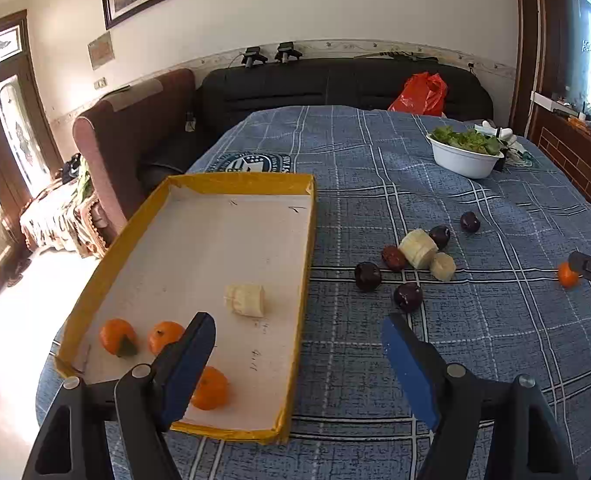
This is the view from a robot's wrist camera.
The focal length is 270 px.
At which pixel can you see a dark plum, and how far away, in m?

column 408, row 296, 0.227 meters

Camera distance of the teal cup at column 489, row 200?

I'd need a view that shows the teal cup, and this one doesn't.

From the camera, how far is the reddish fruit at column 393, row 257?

0.271 meters

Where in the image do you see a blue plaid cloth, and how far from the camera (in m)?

column 387, row 451, 0.140 meters

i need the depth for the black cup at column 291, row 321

There isn't a black cup in this view.

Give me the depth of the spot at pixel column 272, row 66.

1.387 meters

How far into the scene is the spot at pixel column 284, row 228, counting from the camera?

0.336 meters

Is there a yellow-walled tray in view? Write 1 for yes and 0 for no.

1

